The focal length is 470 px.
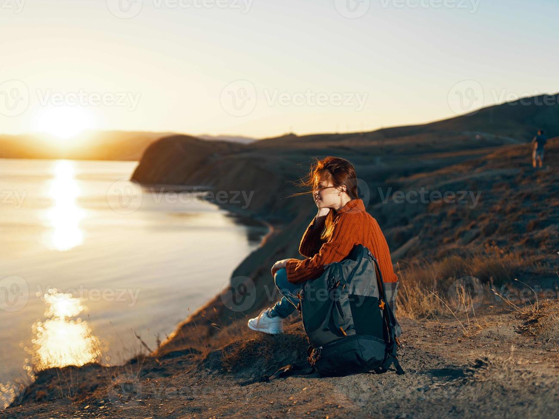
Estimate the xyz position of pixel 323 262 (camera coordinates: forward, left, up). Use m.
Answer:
(3.70, -0.34, -0.41)

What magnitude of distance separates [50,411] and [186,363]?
2.80m

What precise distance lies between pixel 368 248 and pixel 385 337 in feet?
2.29

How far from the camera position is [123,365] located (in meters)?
8.80

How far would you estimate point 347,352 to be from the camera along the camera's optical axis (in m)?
3.61

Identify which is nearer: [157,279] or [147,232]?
[157,279]

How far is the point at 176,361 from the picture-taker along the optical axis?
7481 millimetres

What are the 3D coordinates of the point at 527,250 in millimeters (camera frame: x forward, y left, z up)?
(10086, -5204, -856)

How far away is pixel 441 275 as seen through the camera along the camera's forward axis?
29.8 feet

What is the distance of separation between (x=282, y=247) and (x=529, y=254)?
14792 mm

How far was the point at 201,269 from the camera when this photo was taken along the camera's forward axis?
23.7 metres

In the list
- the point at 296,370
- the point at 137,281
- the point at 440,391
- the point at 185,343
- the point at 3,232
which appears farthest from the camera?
the point at 3,232

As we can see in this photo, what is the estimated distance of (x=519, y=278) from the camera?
26.6 feet

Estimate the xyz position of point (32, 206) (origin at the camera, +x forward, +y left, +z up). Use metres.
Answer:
(53.01, 27.95, 0.31)

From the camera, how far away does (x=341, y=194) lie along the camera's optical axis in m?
3.89

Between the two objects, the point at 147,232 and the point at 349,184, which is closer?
the point at 349,184

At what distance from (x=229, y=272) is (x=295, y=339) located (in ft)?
60.6

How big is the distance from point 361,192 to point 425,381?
24.2 m

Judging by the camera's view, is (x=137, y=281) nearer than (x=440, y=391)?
No

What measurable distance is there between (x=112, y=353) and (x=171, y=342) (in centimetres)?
156

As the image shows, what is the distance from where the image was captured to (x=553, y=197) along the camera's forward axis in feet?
47.2

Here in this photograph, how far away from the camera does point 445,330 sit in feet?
18.1

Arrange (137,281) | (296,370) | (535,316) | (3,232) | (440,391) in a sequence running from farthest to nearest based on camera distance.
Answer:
1. (3,232)
2. (137,281)
3. (535,316)
4. (296,370)
5. (440,391)
